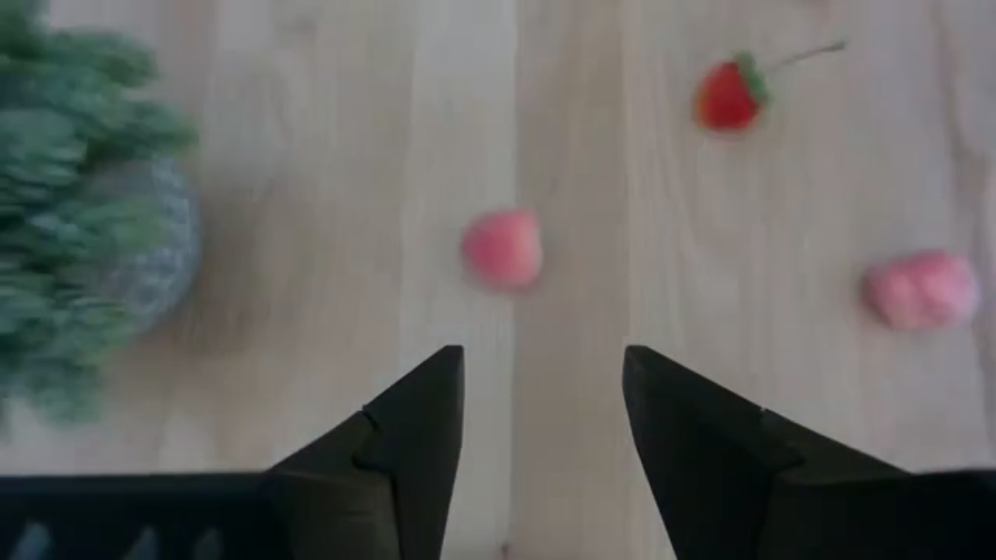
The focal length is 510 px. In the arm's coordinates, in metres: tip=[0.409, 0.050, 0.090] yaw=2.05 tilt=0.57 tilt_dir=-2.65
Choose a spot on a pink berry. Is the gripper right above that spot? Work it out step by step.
Pink berry: pixel (503, 251)
Spot straight below the gripper: (531, 383)
Offset right in the picture ~ -0.010 m
Offset up in the picture ~ 0.047 m
Picture right, in the arm's axes = (cos(yaw), sin(yaw)) = (cos(2.05), sin(2.05)) = (-0.461, 0.887)
Picture up, in the arm's axes = (-sin(yaw), cos(yaw)) = (-0.887, -0.461)
Move = offset right * picture right + offset up * picture up = -0.010 * (-0.461, 0.887) + 0.047 * (-0.887, -0.461) = (-0.037, -0.031) m
Target = tip + move = (0.409, 0.050) + (-0.037, -0.031) = (0.372, 0.019) m
Distance to move = sqrt((-0.037)**2 + (-0.031)**2) = 0.048 m
Lined up (within 0.02 m)? 0.048 >= 0.02, so no
